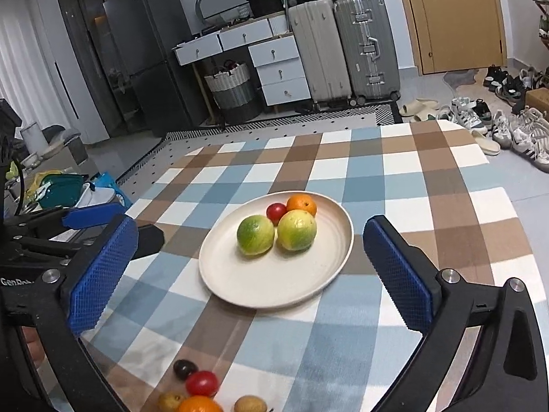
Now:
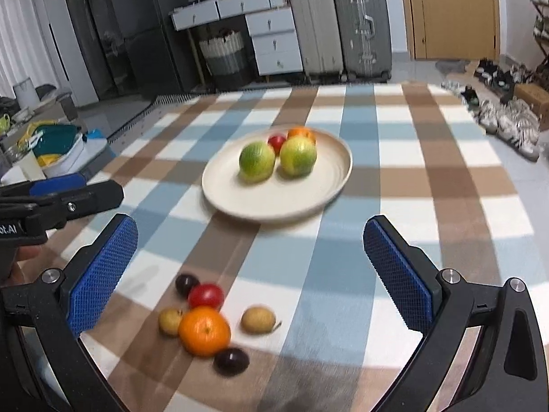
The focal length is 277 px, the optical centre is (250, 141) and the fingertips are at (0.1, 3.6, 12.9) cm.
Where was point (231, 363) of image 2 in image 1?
out of view
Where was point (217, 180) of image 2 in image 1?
[214, 258]
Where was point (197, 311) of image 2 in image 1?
[193, 400]
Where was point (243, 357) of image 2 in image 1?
out of view
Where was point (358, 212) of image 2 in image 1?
[359, 291]
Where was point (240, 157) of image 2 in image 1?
[238, 231]
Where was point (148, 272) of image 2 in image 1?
[149, 348]
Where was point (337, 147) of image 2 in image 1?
[339, 214]
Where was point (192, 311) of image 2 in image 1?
[188, 399]
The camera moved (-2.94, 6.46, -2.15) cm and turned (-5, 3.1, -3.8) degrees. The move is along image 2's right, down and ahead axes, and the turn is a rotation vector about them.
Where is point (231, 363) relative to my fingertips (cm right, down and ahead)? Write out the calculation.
In image 1: out of view, so can't triangulate
Estimated depth ≈ 15.2 cm
Right of the camera ≈ -1.4 cm
Down from the camera ≈ 16.1 cm
Offset = (right, down, depth) - fingertips = (-1.4, 16.1, 15.2) - (0.1, 3.6, 12.9) = (-1.5, 12.5, 2.3) cm
Would the fingertips close on that exact spot? no
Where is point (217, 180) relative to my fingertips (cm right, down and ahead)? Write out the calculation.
In image 1: (214, 258)
Lens distortion: too large to triangulate
Estimated depth ≈ 37.7 cm
Right of the camera = (x - centre x) · depth / focal length = (217 - 250) · 37.7 / 277 = -4.5 cm
Down from the camera = (y - centre y) · depth / focal length = (180 - 141) · 37.7 / 277 = 5.3 cm
Offset = (right, down, depth) - fingertips = (-4.5, 5.3, 37.7) - (0.1, 3.6, 12.9) = (-4.6, 1.7, 24.8) cm
Would the fingertips close on that exact spot? no
